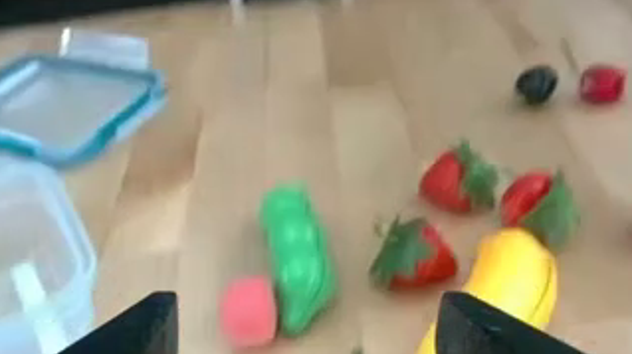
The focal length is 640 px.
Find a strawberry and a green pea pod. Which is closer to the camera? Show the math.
Strawberry: at (460, 177), depth: about 33.5 cm
Green pea pod: at (302, 265), depth: about 30.0 cm
Depths: 30.0 < 33.5
Answer: green pea pod
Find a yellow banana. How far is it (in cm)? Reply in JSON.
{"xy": [510, 283], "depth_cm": 26.7}
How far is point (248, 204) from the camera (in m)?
0.382
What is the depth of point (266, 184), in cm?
39.5
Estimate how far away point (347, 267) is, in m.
0.331
